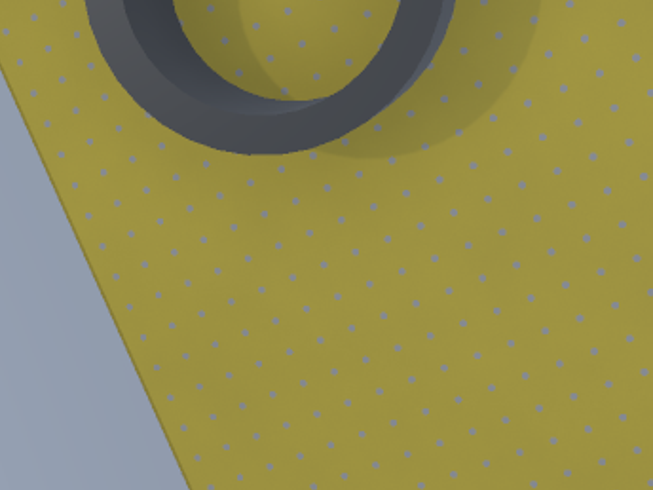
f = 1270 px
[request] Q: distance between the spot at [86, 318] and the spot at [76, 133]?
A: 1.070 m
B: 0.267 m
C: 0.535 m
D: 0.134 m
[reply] C: 0.535 m
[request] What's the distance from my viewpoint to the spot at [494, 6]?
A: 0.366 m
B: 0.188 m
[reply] A: 0.366 m
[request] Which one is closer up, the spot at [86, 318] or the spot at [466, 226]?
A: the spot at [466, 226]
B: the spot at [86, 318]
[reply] A: the spot at [466, 226]
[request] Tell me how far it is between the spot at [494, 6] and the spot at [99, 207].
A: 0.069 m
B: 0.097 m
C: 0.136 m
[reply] C: 0.136 m
